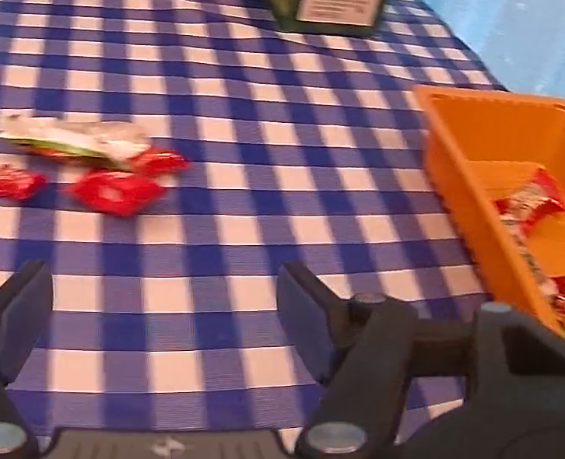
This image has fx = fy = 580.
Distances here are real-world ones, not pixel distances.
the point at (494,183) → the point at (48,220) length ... 39.5 cm.
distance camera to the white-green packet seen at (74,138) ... 39.8 cm.
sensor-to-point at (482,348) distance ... 8.7 cm.
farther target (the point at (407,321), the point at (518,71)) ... The point at (518,71).
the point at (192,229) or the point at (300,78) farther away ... The point at (300,78).
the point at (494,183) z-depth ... 52.9 cm.
